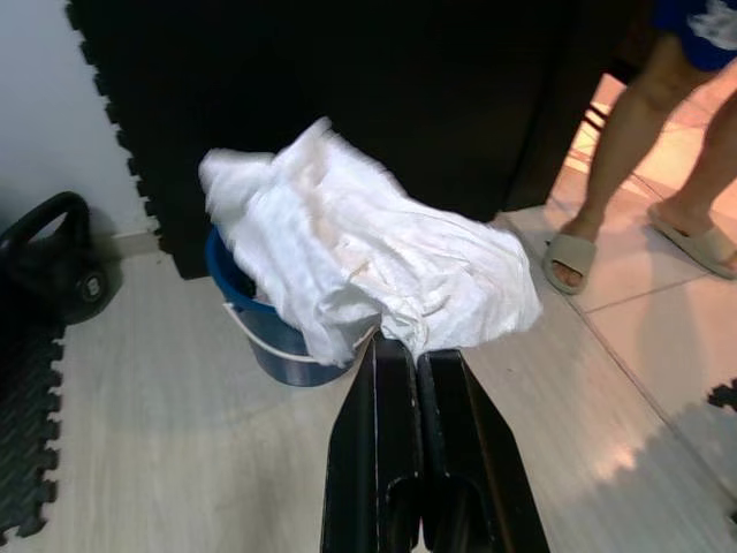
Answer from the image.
Looking through the camera, point (676, 400) is about 92 cm away.
Point (133, 272) is at a depth of 106 cm.
The camera sees point (173, 330) at a depth of 97 cm.
Point (669, 377) has a depth from the camera of 95 cm.
